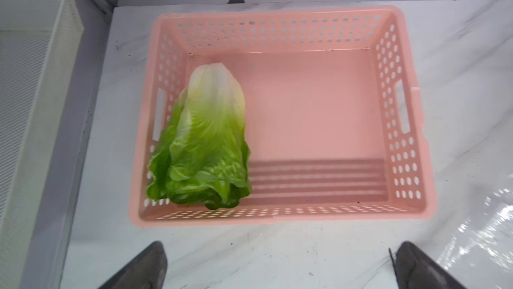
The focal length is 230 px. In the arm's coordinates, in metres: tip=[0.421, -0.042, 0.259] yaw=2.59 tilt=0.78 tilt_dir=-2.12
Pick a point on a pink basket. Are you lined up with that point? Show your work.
Pink basket: pixel (281, 217)
Where the gripper would land if lowered vertically: (286, 223)
Gap right in the picture: about -0.005 m
Gap up in the picture: about 0.006 m
Picture right, in the arm's axes = (cos(yaw), sin(yaw)) = (cos(2.59), sin(2.59)) = (-0.852, 0.524)
Picture up, in the arm's axes = (-sin(yaw), cos(yaw)) = (-0.524, -0.852)
Move = gap right * picture right + gap up * picture up = -0.005 * (-0.852, 0.524) + 0.006 * (-0.524, -0.852) = (0.001, -0.008) m
Target = tip + move = (0.421, -0.042) + (0.001, -0.008) = (0.422, -0.050) m
Distance to move = sqrt(0.001^2 + (-0.008)^2) = 0.008 m
Lined up (within 0.02 m)? 0.008 < 0.02, so yes
